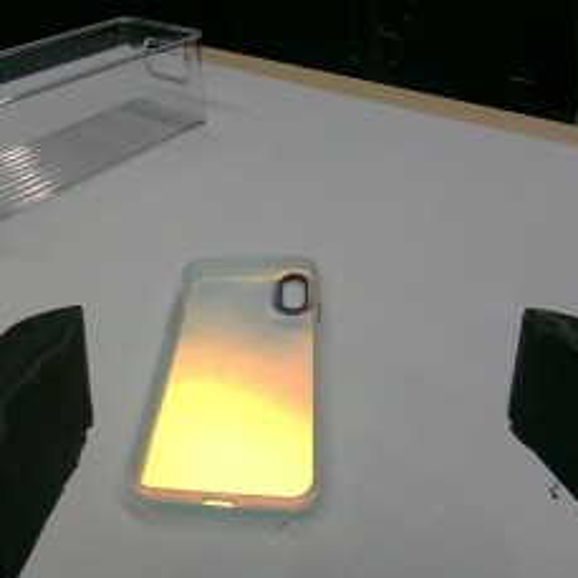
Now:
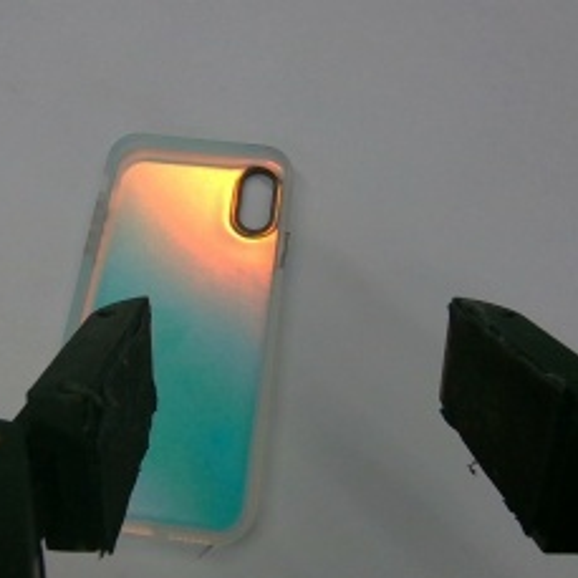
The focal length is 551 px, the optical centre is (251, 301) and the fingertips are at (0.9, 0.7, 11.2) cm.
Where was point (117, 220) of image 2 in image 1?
[188, 315]
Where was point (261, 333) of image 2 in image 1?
[304, 375]
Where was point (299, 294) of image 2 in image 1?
[336, 358]
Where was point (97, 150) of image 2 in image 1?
[175, 275]
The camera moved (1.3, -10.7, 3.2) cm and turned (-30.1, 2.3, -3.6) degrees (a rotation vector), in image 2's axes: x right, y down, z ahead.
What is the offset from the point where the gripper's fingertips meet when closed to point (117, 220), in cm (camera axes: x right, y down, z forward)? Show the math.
Match in image 1: (188, 315)
Lens distortion: small
With the camera's turn undone = (188, 315) rotated by (30.1, -2.3, 3.6) degrees = (164, -6)
Shift in y = -6 - 220 = -226 px
Pixels from centre = -6 - 301 = -307 px
Depth = (focal length * move down - pixels from centre * move ahead) / shift = (551 * (-10.7) - (-307) * 3.2) / (-226) = (-5895.7 - (-982.4)) / (-226) = -4913.3 / (-226) = 21.7 cm
Right of the camera = (x - centre x) * depth / focal length = (117 - 251) * 21.7 / 551 = -5.3 cm
Down from the camera = (y - centre y) * depth / focal length = (220 - 301) * 21.7 / 551 = -3.2 cm
From the fingertips = (right, down, depth) - fingertips = (-5.3, -3.2, 21.7) - (0.9, 0.7, 11.2) = (-6.2, -3.9, 10.5) cm
Between the fingers? no
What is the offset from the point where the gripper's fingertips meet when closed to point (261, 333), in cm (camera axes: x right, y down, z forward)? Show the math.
Match in image 1: (304, 375)
Lens distortion: small
With the camera's turn undone = (304, 375) rotated by (30.1, -2.3, 3.6) degrees = (289, 77)
Shift in y = 77 - 333 = -256 px
Pixels from centre = 77 - 301 = -224 px
Depth = (focal length * move down - pixels from centre * move ahead) / shift = (551 * (-10.7) - (-224) * 3.2) / (-256) = (-5895.7 - (-716.8)) / (-256) = -5178.9 / (-256) = 20.2 cm
Right of the camera = (x - centre x) * depth / focal length = (261 - 251) * 20.2 / 551 = 0.4 cm
Down from the camera = (y - centre y) * depth / focal length = (333 - 301) * 20.2 / 551 = 1.2 cm
From the fingertips = (right, down, depth) - fingertips = (0.4, 1.2, 20.2) - (0.9, 0.7, 11.2) = (-0.5, 0.5, 9.0) cm
Between the fingers? no
